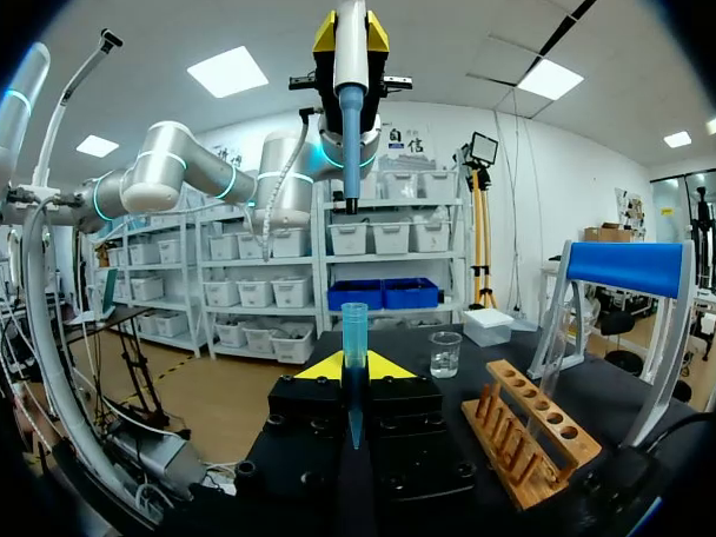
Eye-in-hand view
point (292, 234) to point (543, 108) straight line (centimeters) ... 324
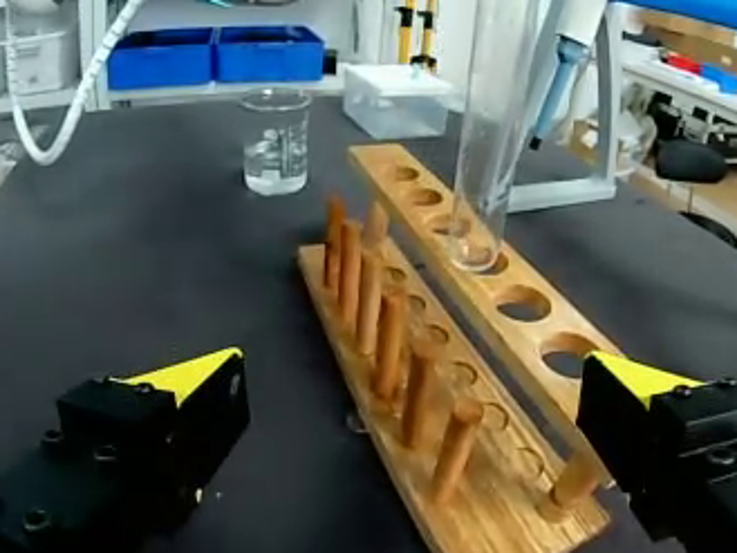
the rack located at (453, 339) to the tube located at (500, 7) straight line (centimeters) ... 18
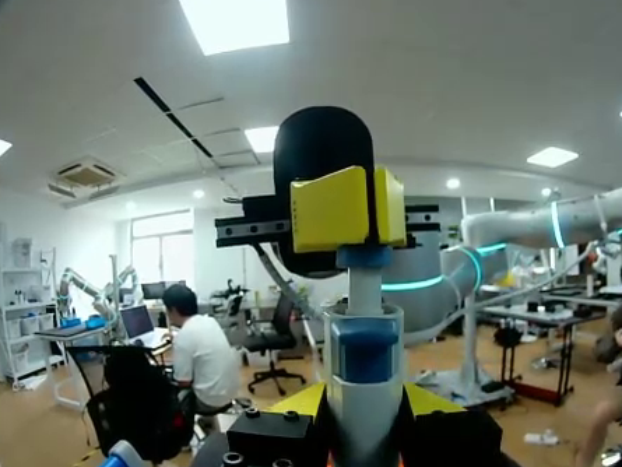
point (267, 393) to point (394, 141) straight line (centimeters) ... 315
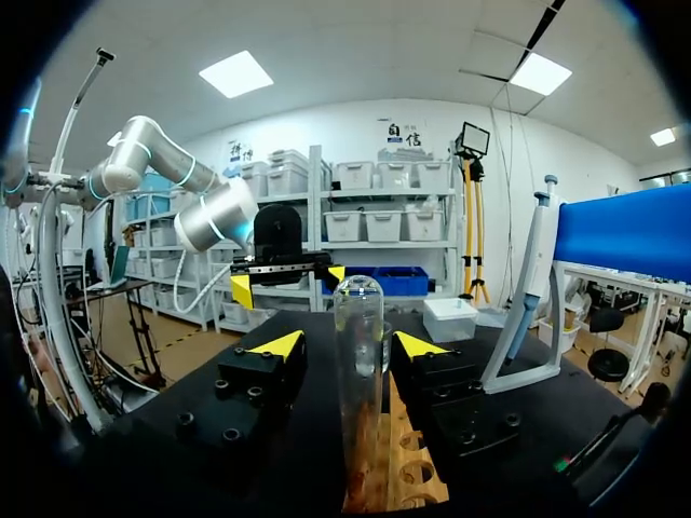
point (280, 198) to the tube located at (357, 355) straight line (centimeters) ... 196
